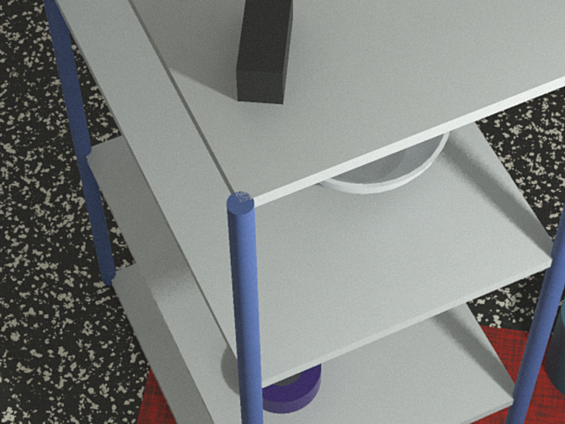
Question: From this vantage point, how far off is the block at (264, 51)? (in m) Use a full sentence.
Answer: Seen from the camera, the block at (264, 51) lies at a depth of 0.76 m.

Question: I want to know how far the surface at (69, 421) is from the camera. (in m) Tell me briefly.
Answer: The depth at the surface at (69, 421) is 1.35 m.

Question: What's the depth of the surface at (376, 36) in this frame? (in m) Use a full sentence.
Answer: From the look of it, the surface at (376, 36) is 0.80 m from the camera.

